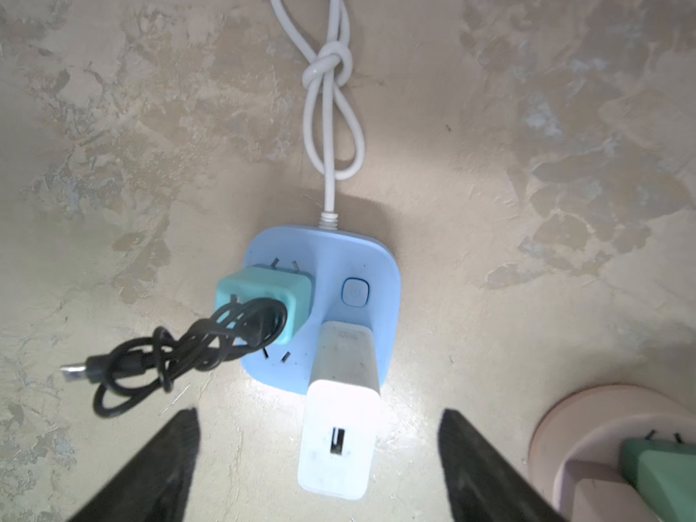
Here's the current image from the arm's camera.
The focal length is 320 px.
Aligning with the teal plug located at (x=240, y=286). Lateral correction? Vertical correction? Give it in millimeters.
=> left 38 mm, up 7 mm
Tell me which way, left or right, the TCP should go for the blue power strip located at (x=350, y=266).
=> right
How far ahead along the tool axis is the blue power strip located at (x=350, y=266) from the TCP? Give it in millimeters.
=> 101 mm
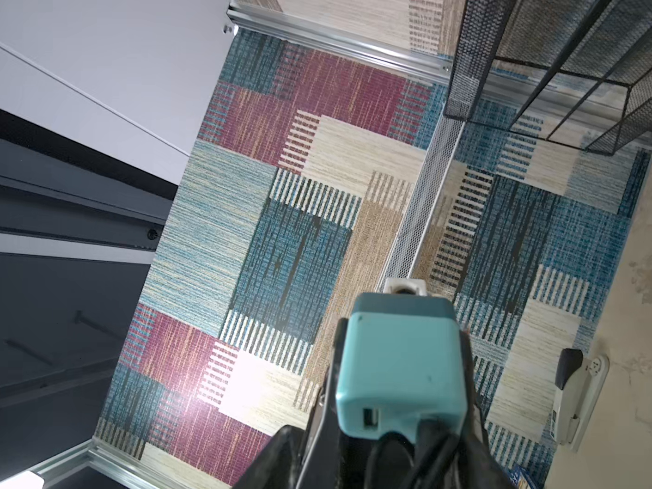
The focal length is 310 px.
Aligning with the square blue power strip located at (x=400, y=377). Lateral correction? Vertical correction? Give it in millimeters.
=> right 8 mm, up 21 mm
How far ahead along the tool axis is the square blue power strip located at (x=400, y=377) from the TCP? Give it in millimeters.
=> 7 mm
